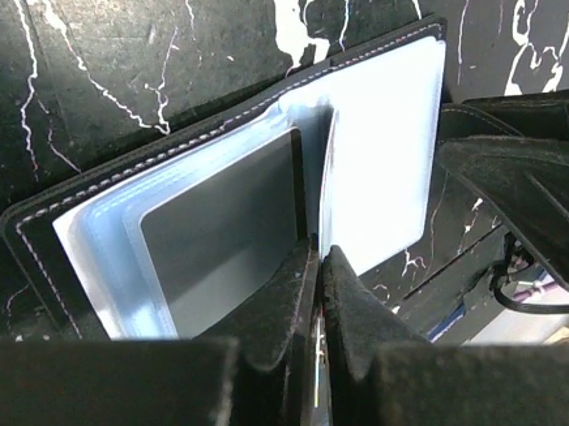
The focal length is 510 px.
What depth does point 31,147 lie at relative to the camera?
0.382 ft

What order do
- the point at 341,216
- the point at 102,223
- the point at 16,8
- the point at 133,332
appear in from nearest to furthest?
the point at 16,8, the point at 102,223, the point at 133,332, the point at 341,216

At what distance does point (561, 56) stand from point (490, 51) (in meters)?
0.085

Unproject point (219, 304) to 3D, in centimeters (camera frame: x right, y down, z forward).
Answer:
(-2.1, 3.1, 17.6)

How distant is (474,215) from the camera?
301mm

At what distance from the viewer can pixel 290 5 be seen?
0.459 ft

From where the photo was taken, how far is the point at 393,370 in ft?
0.109

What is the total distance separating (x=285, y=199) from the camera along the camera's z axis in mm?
172

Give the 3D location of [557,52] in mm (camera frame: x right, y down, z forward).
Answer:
(151, -89, 267)

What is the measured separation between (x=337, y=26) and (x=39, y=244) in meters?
0.103

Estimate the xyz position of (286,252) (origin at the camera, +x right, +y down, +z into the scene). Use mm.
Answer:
(1, 14, 186)

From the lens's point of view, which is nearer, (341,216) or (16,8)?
(16,8)

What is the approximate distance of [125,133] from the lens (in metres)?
0.129

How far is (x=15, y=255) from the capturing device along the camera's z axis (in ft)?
0.409

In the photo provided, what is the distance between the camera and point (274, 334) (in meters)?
0.083

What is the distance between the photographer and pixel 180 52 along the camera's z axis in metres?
0.127

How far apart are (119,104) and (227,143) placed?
0.107ft

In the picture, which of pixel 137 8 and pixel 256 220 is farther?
pixel 256 220

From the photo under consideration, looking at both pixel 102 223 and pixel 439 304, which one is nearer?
pixel 102 223

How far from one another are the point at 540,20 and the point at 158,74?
20.0 centimetres

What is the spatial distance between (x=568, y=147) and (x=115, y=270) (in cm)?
15.5

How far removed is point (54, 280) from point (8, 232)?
0.019 meters

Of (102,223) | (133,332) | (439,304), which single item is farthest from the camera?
(439,304)
